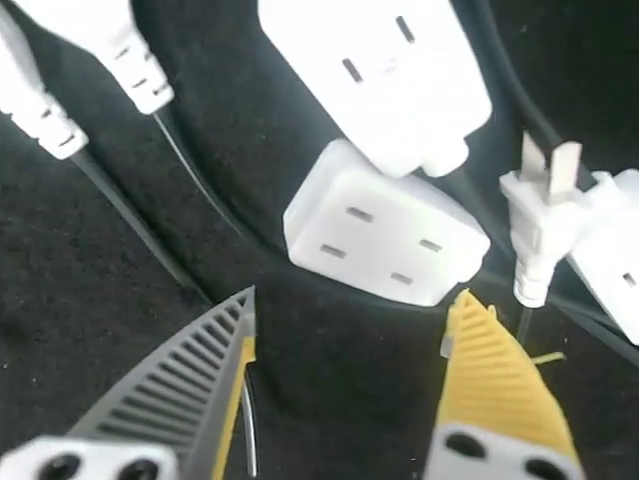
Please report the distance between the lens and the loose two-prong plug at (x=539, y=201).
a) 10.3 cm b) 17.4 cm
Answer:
a
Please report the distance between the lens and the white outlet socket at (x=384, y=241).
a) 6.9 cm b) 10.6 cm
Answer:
b
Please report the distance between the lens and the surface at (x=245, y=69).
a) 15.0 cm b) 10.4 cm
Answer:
b
